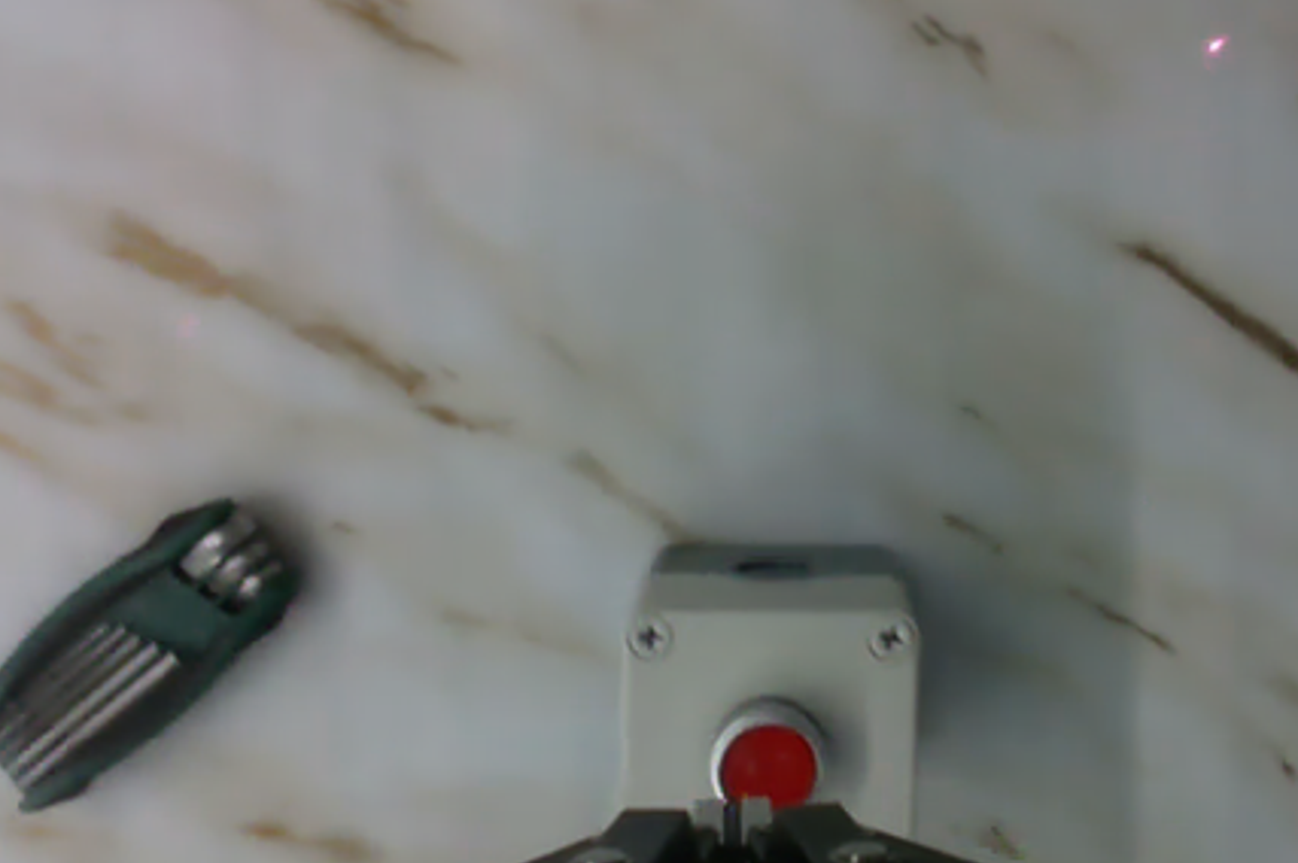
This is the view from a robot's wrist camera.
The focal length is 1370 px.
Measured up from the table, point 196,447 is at 0 millimeters.
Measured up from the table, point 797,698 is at 78 millimeters.
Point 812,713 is 79 millimeters above the table.
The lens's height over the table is 406 millimeters.
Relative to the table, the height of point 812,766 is 91 millimeters.
